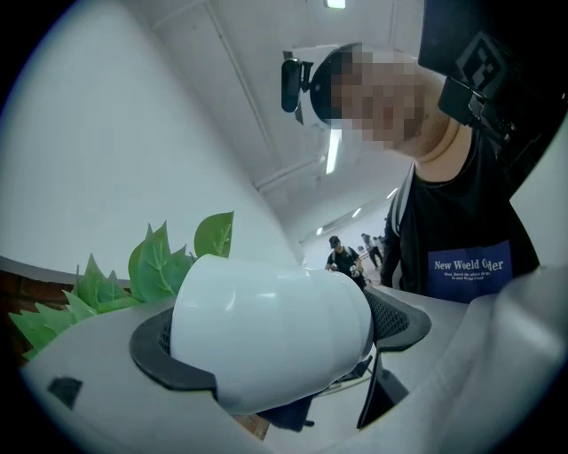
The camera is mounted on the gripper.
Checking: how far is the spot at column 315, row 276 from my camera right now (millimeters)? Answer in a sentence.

It's 71 millimeters away.

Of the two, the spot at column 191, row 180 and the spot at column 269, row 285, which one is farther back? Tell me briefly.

The spot at column 191, row 180, by depth.

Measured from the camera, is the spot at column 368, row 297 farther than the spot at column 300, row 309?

yes

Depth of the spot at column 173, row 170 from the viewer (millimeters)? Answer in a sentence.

Its depth is about 390 millimeters.

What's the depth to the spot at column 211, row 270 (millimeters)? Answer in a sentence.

It's about 61 millimeters away.

